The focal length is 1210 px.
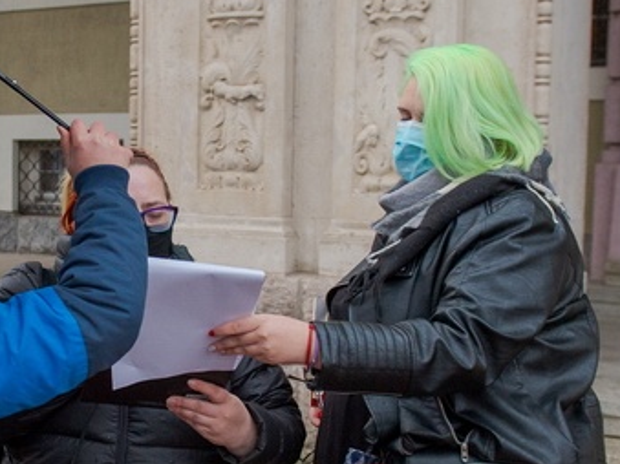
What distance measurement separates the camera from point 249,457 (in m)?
2.46

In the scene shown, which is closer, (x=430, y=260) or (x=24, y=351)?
(x=24, y=351)

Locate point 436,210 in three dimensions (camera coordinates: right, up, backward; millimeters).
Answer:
(246, 41, -2445)

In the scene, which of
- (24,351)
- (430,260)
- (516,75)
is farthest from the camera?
(516,75)

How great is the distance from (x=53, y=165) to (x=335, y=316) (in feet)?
36.6

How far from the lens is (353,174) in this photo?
21.8ft

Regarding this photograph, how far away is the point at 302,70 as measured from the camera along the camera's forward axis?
6838 mm

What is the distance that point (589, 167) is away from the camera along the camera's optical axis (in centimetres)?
1092

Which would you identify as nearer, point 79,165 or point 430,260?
point 79,165

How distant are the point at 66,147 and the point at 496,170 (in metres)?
0.90

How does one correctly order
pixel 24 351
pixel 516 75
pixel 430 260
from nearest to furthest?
1. pixel 24 351
2. pixel 430 260
3. pixel 516 75

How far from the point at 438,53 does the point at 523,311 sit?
0.57 metres

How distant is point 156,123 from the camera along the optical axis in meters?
7.03

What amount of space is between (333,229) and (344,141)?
48 centimetres

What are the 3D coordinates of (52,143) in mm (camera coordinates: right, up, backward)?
(-2856, 988, -13175)

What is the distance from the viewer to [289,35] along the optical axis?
6766 millimetres

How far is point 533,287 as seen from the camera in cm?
236

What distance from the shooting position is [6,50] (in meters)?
13.4

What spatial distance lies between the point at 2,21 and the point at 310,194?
771cm

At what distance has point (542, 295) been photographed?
2.36 m

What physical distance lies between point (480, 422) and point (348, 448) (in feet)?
1.25

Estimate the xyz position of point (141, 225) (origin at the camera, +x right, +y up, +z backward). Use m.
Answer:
(-0.27, 0.01, -1.94)

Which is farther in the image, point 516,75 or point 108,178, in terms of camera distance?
point 516,75
